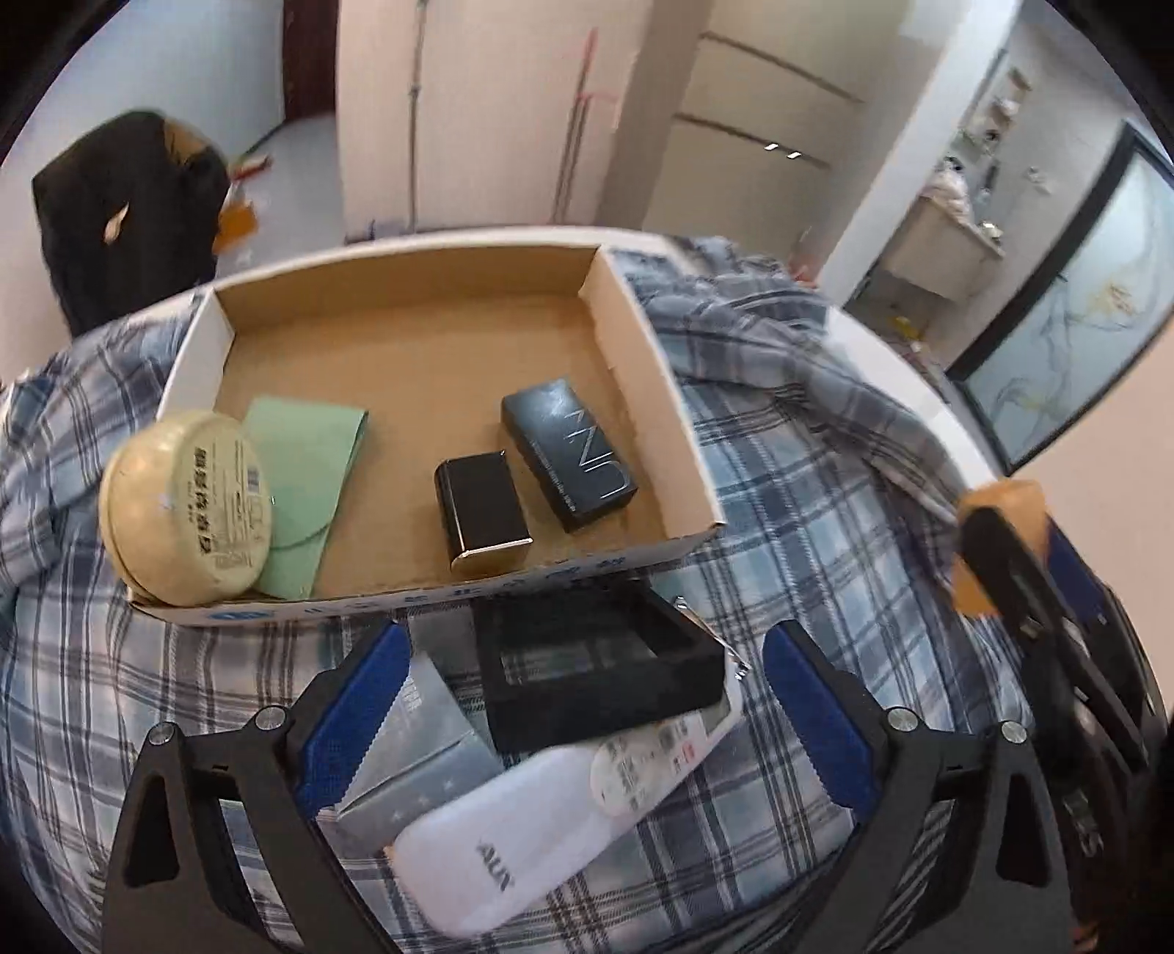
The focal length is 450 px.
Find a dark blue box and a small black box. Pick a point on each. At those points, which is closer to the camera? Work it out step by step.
Dark blue box: pixel (569, 452), depth: about 19.6 cm
Small black box: pixel (481, 514), depth: about 16.1 cm
Compare the depths: 16.1 < 19.6
Answer: small black box
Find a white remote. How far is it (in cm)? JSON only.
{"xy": [514, 830], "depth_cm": 8.5}
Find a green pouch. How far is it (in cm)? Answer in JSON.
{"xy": [305, 470], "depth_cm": 17.4}
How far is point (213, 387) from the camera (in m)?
0.180
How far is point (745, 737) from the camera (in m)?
0.168
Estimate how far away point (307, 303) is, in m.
0.209
